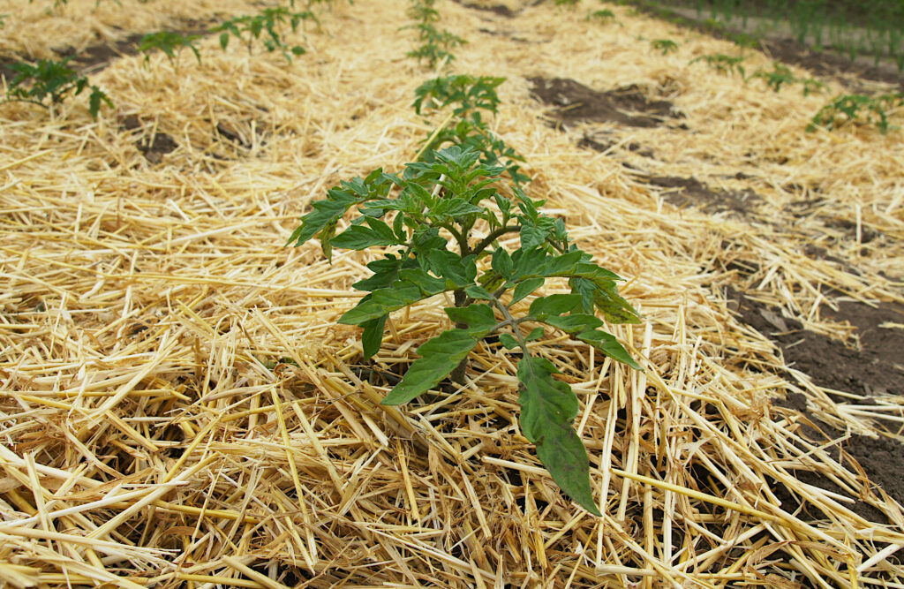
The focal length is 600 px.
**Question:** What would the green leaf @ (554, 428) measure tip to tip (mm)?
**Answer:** approximately 107 mm

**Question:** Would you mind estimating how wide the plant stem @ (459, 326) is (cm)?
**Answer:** approximately 0.9 cm

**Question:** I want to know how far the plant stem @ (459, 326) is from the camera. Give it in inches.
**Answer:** approximately 19.6 in

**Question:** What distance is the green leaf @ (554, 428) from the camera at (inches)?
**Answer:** approximately 14.5 in

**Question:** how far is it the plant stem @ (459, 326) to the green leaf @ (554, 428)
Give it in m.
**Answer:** approximately 0.152 m

